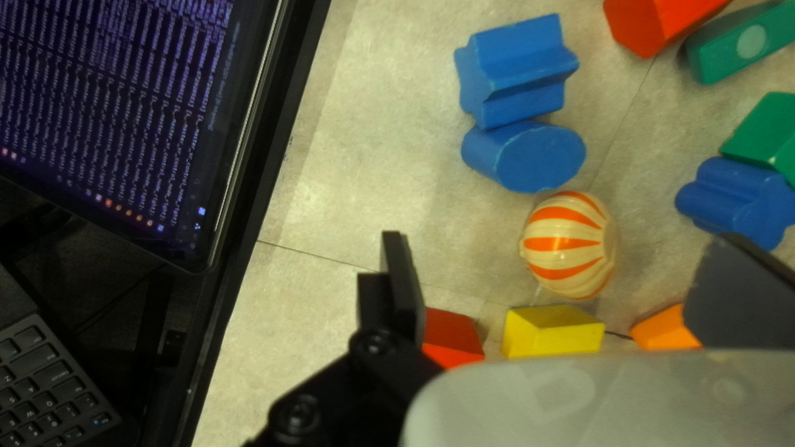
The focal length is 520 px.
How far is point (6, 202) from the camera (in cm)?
105.9
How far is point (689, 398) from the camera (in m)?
0.074
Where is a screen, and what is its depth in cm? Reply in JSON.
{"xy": [76, 100], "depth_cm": 25.3}
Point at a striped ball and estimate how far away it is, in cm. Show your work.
Position in the image: (567, 245)
Opposite edges: (553, 291), (589, 194)
Size in pixels = √((589 - 553)² + (291 - 194)²) = 103 px
Actual size ≈ 5.1 cm
Distance from the camera = focal length × actual size / size in pixels = 520 × 5.1 / 103 = 25.7 cm
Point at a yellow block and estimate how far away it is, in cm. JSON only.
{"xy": [553, 331], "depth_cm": 28.0}
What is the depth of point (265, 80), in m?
0.226
